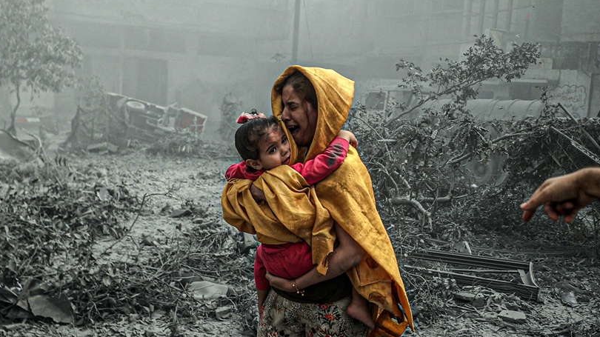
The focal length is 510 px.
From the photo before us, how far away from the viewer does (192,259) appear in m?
4.86

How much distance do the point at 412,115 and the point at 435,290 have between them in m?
2.05

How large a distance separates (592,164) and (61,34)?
1243 cm

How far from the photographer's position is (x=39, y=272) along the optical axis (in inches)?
166

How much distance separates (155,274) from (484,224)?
3116mm

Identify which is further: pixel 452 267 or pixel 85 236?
pixel 85 236

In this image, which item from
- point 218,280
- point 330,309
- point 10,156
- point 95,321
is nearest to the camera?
point 330,309

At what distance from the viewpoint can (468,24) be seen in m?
5.40

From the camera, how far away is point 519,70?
15.1 feet

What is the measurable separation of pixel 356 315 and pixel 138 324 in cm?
257

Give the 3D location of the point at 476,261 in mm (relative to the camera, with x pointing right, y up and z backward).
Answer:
(1543, -815, -4414)

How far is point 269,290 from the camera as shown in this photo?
195 centimetres

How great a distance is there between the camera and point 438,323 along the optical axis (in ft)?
12.2

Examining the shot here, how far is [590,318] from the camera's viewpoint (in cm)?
360

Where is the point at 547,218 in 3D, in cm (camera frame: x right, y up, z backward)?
(231, -47, -472)

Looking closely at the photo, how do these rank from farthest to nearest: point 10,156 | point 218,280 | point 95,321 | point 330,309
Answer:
1. point 10,156
2. point 218,280
3. point 95,321
4. point 330,309

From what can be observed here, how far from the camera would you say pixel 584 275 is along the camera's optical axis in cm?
414

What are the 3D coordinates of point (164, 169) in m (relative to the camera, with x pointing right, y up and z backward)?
(-2.70, -0.03, -10.10)

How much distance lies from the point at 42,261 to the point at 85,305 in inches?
33.6

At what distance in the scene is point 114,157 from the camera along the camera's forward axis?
11347 mm

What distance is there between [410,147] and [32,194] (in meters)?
4.48

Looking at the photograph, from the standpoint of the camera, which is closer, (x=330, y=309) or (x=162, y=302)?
(x=330, y=309)

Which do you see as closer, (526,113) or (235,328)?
(235,328)
